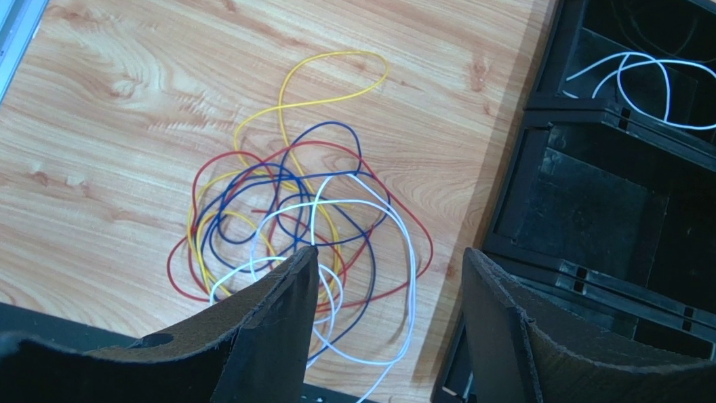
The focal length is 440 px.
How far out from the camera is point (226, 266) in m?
0.335

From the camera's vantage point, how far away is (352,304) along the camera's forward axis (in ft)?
1.134

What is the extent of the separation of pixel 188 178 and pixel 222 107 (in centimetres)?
6.0

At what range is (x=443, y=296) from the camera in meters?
0.356

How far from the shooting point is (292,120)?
35.0cm

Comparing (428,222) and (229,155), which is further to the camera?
(428,222)

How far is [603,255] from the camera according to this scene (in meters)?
0.371

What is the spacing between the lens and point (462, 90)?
0.372m

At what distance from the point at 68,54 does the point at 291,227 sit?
202 mm

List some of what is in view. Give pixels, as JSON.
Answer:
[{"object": "tangled multicoloured cables", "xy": [297, 231]}]

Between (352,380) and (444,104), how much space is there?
0.235 meters

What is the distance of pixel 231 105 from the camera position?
344mm

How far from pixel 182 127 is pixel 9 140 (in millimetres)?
113

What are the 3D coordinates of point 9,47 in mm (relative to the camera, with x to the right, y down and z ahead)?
(-244, -109, 327)

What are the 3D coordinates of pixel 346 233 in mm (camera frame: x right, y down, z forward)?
(-9, 25, 349)

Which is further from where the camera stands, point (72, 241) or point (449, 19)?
point (449, 19)

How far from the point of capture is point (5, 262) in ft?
1.037

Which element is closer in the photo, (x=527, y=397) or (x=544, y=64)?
(x=527, y=397)
